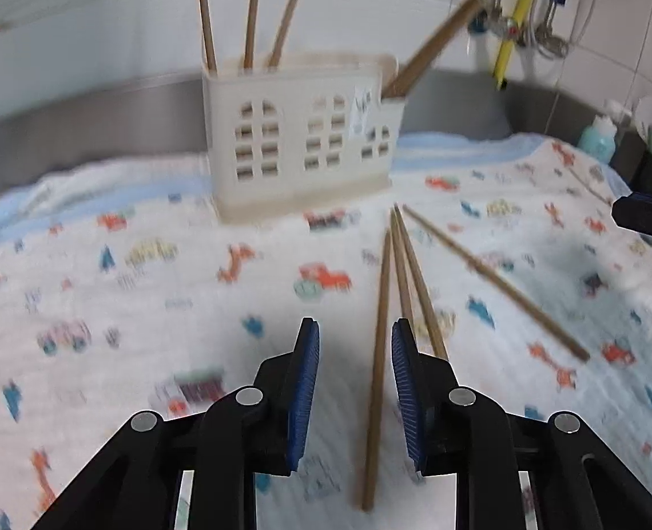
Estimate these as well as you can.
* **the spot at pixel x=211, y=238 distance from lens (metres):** 0.308
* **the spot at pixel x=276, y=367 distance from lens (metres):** 0.097
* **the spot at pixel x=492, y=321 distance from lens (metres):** 0.260
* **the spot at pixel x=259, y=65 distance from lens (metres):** 0.277
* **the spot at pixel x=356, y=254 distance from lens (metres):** 0.307
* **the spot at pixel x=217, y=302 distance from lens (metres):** 0.259
